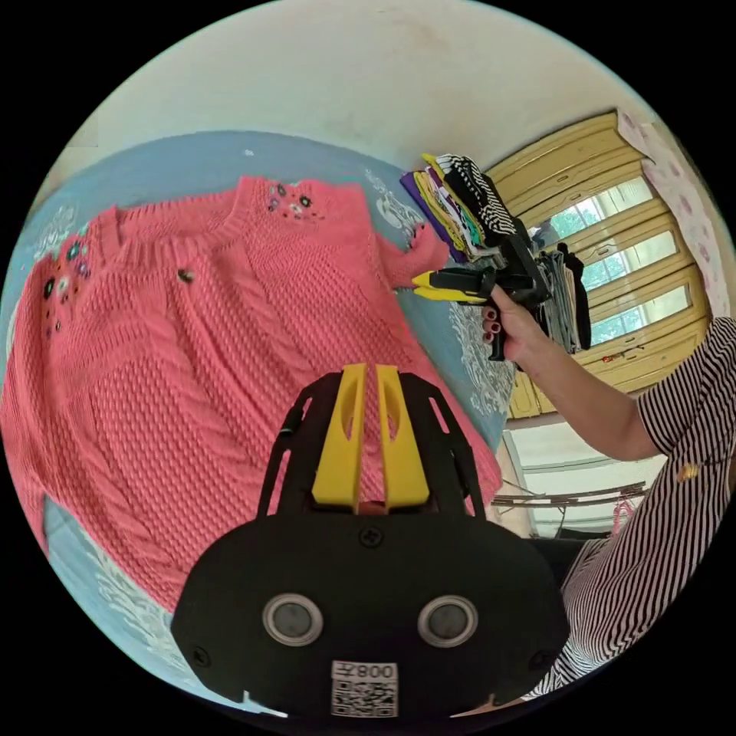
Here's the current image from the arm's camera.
- Of the two, point (536, 446) and point (427, 465), which one is farther back?
- point (536, 446)
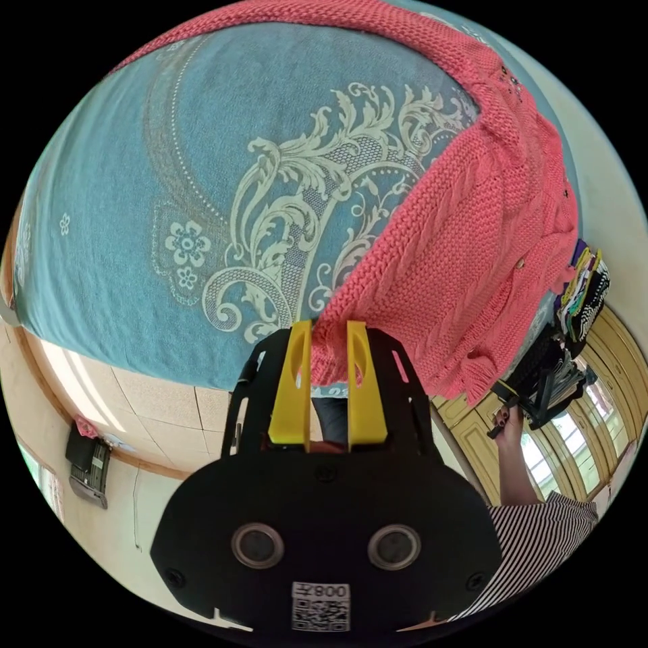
- Of the two, point (253, 340) and point (214, 281), which one is farther back?
- point (253, 340)
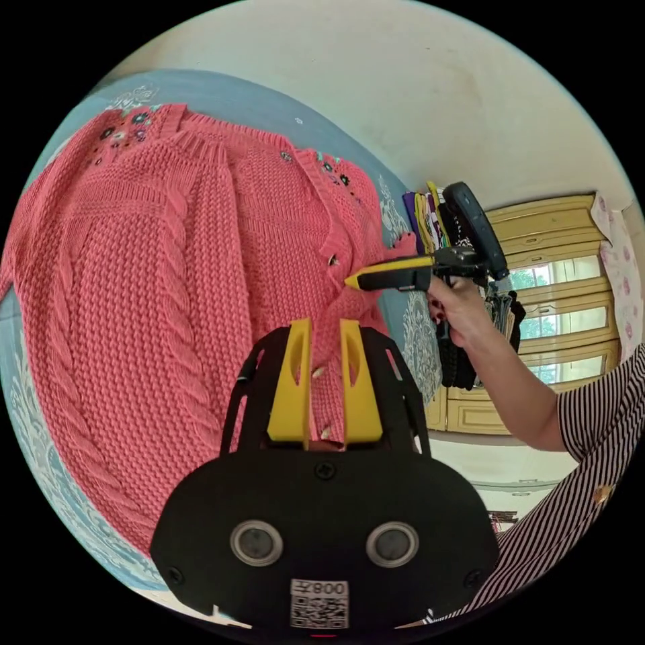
- Of the two, point (281, 395) and point (238, 248), which one is farther back?
- point (238, 248)
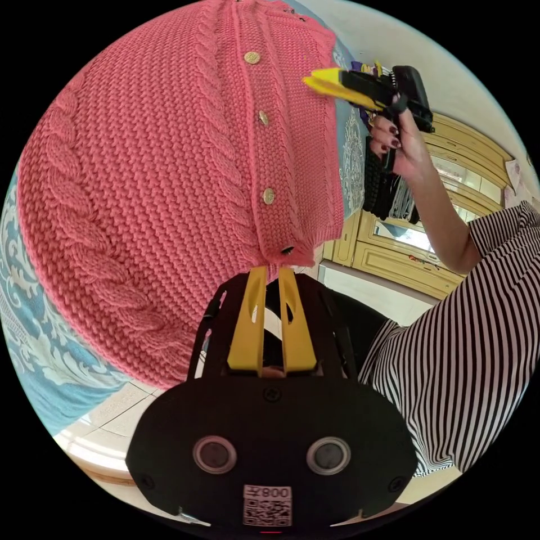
- Of the two, point (401, 250) and point (171, 288), which one is farther back?
- point (401, 250)
